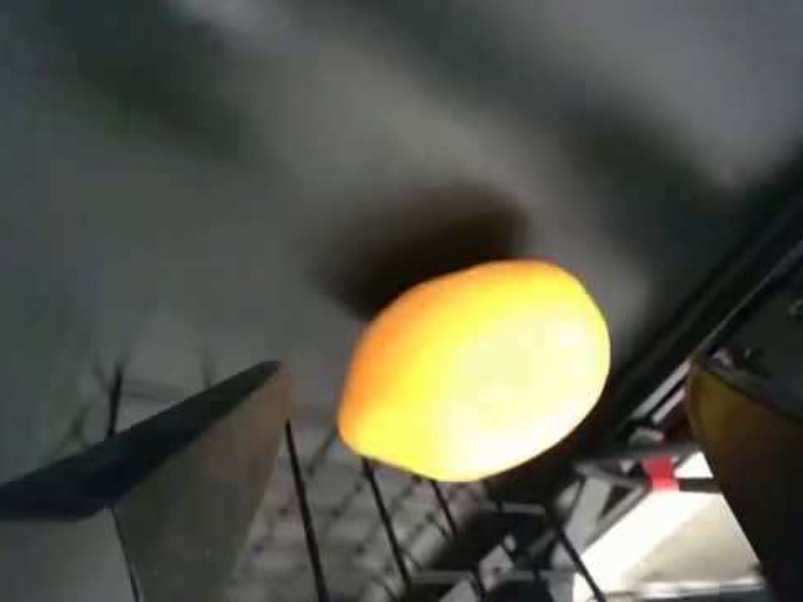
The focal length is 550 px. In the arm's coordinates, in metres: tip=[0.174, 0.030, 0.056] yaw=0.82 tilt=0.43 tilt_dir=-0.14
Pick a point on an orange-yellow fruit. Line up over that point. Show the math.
Orange-yellow fruit: at (479, 362)
Spot straight below the gripper: (468, 298)
Gap right in the image ~ 0.000 m
Gap up in the image ~ -0.012 m
Image right, in the arm's axes = (cos(yaw), sin(yaw)) = (cos(0.82), sin(0.82)) = (0.682, 0.731)
Image up, in the arm's axes = (-sin(yaw), cos(yaw)) = (-0.731, 0.682)
Move = gap right * image right + gap up * image up = 0.000 * (0.682, 0.731) + (-0.012) * (-0.731, 0.682) = (0.009, -0.008) m
Target = tip + move = (0.174, 0.030) + (0.009, -0.008) = (0.183, 0.022) m
Length of the move = sqrt(0.009**2 + (-0.008)**2) = 0.012 m
Lined up before moving (within 0.02 m)? 0.012 < 0.02, so yes
